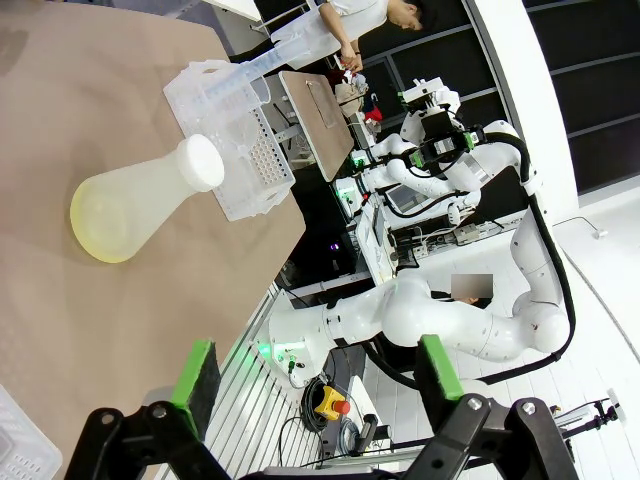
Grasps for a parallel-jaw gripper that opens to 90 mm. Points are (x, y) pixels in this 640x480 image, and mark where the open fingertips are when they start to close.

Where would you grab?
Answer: [[150, 148], [211, 202]]

